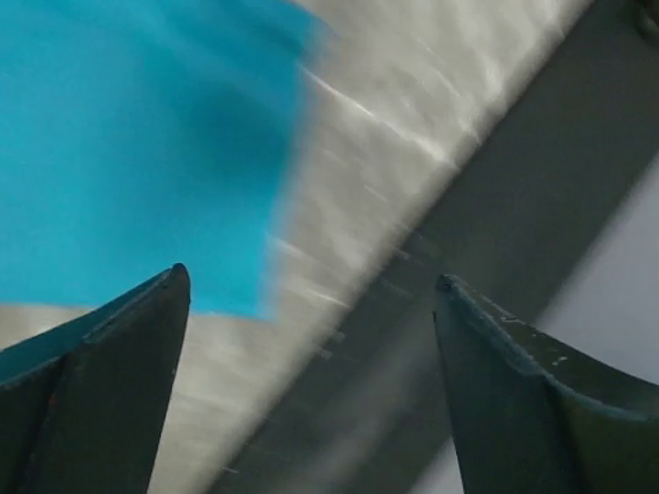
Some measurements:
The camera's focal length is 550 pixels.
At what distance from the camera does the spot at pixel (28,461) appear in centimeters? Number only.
7.4
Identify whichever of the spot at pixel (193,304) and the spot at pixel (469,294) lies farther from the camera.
spot at pixel (193,304)
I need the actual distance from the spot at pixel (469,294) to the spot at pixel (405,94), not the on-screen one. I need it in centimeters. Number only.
15.6
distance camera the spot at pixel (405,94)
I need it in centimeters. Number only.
25.9
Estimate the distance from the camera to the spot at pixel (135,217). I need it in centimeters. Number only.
21.9
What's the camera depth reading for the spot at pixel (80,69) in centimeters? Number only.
19.5
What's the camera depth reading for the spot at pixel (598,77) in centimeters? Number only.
30.0
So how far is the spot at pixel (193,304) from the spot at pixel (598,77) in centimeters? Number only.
24.9
